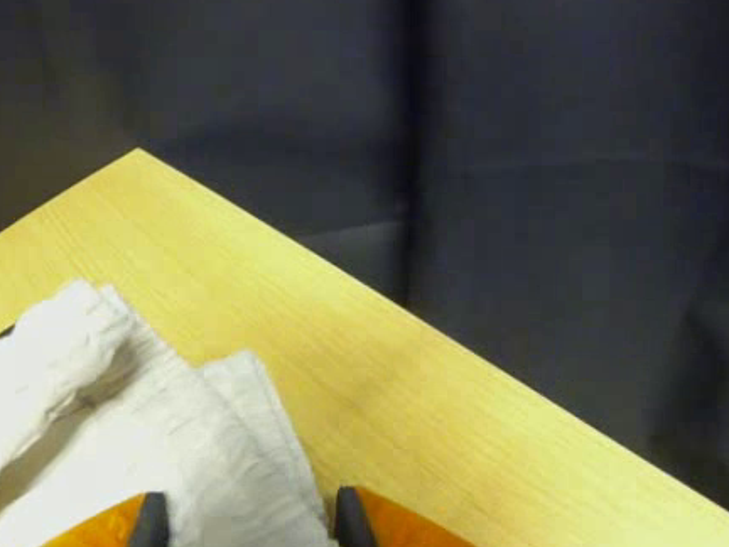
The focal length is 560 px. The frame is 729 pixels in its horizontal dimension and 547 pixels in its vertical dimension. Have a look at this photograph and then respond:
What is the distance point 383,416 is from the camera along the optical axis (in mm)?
203

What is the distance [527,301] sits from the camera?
41.5 cm

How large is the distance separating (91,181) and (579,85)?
0.328 meters

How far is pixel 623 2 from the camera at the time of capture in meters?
0.271

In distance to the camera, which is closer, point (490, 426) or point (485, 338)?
point (490, 426)

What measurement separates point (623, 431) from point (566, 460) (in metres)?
0.281

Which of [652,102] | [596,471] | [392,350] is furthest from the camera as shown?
[652,102]

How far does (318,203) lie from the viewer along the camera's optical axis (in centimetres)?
42.3

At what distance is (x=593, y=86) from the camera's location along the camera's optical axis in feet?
1.023

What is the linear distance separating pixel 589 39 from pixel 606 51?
0.014 m

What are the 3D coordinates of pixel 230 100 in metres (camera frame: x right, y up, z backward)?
(-0.087, 0.136, -0.345)

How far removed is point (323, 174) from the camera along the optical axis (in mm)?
409

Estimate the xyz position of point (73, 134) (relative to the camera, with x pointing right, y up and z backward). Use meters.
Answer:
(-0.175, 0.100, -0.287)

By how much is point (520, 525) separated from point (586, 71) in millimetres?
294

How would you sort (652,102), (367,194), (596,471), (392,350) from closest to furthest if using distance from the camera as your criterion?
1. (596,471)
2. (392,350)
3. (652,102)
4. (367,194)

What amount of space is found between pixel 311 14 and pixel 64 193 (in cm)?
21.4

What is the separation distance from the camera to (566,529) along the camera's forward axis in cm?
16.2

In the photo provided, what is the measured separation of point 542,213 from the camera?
37.7 cm

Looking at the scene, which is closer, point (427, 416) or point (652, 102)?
point (427, 416)

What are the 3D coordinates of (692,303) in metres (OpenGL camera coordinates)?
(0.255, -0.024, -0.357)

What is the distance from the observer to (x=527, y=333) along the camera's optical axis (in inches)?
16.70

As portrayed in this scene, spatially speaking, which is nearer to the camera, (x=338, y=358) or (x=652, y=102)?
(x=338, y=358)

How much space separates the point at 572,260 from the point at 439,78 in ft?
0.577
